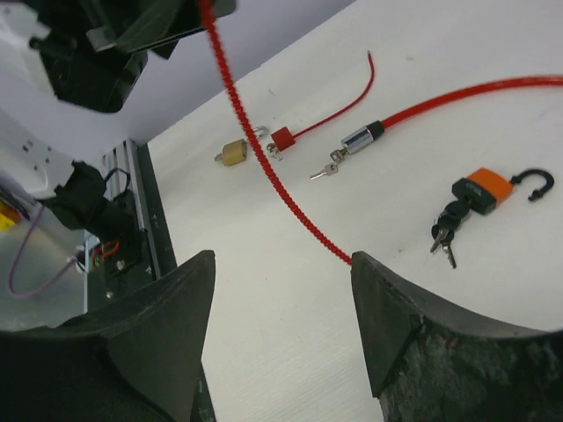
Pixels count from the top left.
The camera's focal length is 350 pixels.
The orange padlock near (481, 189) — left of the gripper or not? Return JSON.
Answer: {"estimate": false}
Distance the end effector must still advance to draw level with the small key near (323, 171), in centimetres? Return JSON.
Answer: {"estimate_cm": 28.6}
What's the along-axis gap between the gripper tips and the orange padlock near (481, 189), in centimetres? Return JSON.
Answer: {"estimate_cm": 17.1}
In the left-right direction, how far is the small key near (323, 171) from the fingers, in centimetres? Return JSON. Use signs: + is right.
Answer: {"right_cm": 5.5}
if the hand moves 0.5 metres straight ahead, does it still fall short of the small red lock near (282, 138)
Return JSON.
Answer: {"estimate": false}
